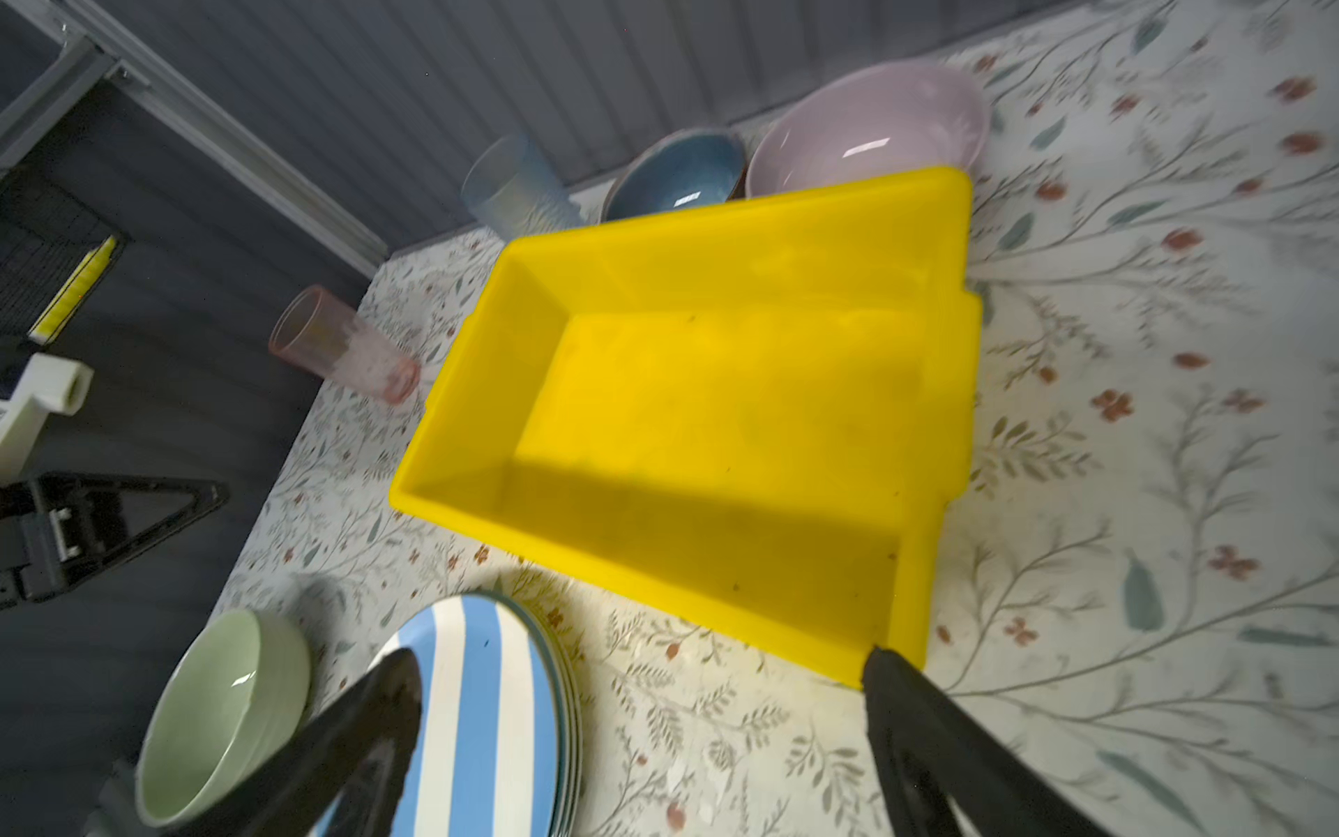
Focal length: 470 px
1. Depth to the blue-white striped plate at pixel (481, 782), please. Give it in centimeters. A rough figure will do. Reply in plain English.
In camera coordinates, the blue-white striped plate at pixel (481, 782) has a depth of 29 cm.
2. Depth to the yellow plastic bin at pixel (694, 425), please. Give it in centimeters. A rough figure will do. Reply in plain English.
In camera coordinates, the yellow plastic bin at pixel (694, 425) has a depth of 37 cm.
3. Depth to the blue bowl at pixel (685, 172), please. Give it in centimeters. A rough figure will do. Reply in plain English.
In camera coordinates, the blue bowl at pixel (685, 172) has a depth of 46 cm.
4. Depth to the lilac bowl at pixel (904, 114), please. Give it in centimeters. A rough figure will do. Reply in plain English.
In camera coordinates, the lilac bowl at pixel (904, 114) has a depth of 36 cm.
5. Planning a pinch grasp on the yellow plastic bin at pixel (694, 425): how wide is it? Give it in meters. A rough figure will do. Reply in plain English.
The estimated width of the yellow plastic bin at pixel (694, 425) is 0.24 m.
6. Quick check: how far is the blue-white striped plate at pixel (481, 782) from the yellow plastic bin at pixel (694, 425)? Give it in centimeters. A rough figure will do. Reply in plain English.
distance from the blue-white striped plate at pixel (481, 782) to the yellow plastic bin at pixel (694, 425) is roughly 26 cm
